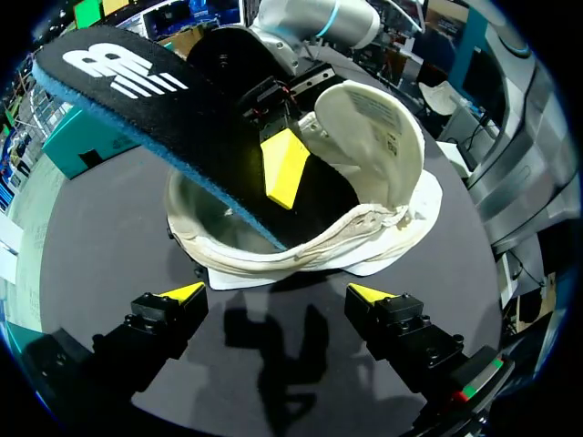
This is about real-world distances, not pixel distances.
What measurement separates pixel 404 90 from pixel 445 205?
290.9 cm

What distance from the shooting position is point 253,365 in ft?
0.47

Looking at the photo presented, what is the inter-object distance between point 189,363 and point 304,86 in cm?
28.0

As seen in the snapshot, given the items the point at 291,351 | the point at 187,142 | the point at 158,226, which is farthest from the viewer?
the point at 158,226

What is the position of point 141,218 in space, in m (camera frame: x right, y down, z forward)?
(-0.197, 0.001, 0.212)

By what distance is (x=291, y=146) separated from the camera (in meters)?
0.10

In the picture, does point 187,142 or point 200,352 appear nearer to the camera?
point 187,142

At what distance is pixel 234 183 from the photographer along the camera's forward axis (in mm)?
80

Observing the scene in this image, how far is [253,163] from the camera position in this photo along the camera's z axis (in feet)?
0.31

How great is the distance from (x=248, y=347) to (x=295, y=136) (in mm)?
184

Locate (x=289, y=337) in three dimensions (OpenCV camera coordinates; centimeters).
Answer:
(0.4, 11.5, 16.0)

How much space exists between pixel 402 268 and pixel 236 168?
20.6cm

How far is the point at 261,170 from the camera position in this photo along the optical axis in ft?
0.33

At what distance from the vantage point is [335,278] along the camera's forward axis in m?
0.19

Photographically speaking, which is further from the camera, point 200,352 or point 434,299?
point 434,299

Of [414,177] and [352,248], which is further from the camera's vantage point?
[352,248]

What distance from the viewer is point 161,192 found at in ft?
0.76

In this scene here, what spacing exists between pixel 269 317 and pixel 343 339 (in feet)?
0.26

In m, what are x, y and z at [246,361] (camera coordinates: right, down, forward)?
(-0.037, 0.140, 0.146)

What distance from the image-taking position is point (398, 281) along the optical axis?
182 mm

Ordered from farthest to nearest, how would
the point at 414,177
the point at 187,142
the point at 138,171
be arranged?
1. the point at 138,171
2. the point at 414,177
3. the point at 187,142

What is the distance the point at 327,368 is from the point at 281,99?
241 millimetres

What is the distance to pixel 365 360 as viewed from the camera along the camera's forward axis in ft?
0.48
